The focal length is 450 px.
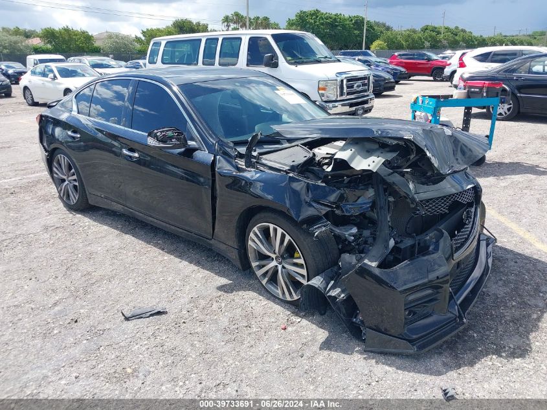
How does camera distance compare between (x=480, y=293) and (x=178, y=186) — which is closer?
(x=480, y=293)

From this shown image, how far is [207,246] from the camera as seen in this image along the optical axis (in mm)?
3998

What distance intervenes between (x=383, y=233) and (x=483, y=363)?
1012mm

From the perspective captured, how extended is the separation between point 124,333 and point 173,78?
242 centimetres

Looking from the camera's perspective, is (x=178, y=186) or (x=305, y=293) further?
(x=178, y=186)

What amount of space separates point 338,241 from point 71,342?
2.04 metres

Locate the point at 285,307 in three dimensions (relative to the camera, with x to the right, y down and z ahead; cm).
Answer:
(10, 81, 352)

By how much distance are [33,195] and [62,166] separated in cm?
125

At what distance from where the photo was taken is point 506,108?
36.3 feet

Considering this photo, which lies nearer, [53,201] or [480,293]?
[480,293]

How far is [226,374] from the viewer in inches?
111

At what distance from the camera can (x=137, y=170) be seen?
4.39 m

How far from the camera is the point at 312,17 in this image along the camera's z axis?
250ft

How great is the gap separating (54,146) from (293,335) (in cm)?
399

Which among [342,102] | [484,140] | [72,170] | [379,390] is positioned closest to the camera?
[379,390]

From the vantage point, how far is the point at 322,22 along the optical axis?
7444 centimetres

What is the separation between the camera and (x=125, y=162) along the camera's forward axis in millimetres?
4508

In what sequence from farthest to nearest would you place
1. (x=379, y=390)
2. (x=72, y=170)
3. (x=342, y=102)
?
(x=342, y=102), (x=72, y=170), (x=379, y=390)

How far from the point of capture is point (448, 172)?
323 cm

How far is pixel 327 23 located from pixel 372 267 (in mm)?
78614

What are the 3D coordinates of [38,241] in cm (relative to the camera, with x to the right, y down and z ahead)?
(-256, 40, 488)

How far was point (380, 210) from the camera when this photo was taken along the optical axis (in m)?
3.08

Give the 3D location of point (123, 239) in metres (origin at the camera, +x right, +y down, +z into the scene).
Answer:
(-1.63, 0.37, 4.88)
